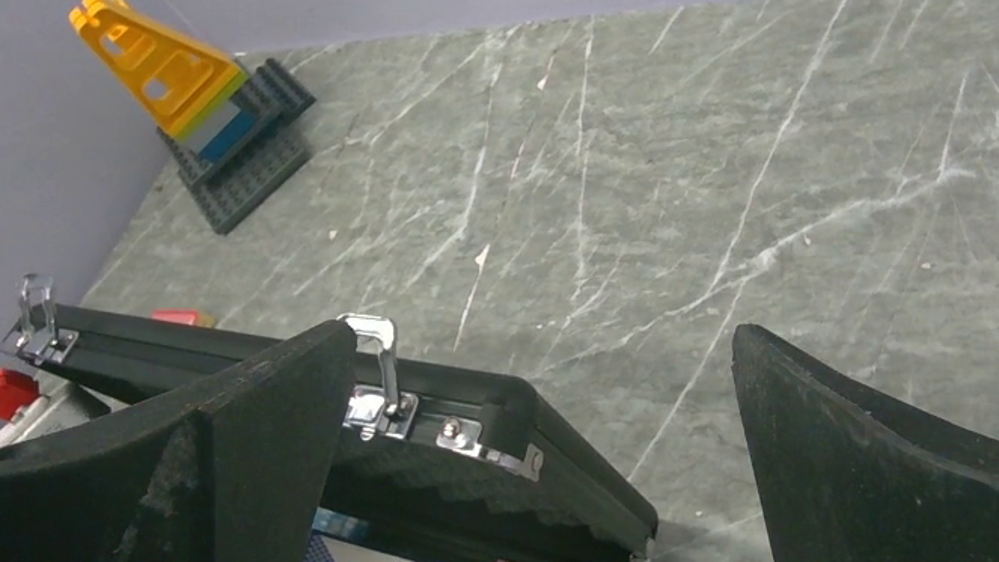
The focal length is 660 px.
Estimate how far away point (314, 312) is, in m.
0.598
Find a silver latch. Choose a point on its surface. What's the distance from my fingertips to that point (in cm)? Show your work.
Where the fingertips would meet: at (539, 335), depth: about 14.9 cm
Silver latch: at (35, 342), depth: about 30.0 cm
Forward = object depth - fingertip depth = 30.0 - 14.9 = 15.1 cm
Right of the fingertips: about -24.0 cm
Down from the fingertips: about 2.3 cm
Straight-line distance = sqrt(forward^2 + right^2 + down^2) = sqrt(15.1^2 + (-24.0)^2 + 2.3^2) = 28.4 cm
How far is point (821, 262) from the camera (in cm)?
45.3
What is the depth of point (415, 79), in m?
0.718
